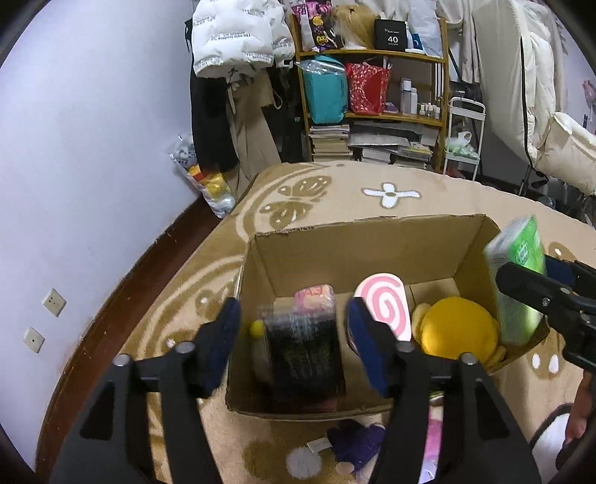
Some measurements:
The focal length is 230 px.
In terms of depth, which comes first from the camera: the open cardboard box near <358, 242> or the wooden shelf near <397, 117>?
The open cardboard box.
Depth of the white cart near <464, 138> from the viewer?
Approx. 32 inches.
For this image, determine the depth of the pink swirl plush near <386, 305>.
Approx. 8 inches.
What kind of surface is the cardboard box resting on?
It is resting on a tan and brown patterned blanket or bedspread.
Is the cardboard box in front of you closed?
No, the box's top is open and items can be seen inside.
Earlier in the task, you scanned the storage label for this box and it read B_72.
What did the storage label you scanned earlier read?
It read B_72.
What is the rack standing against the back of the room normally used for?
It is normally used for storing and organizing household items.
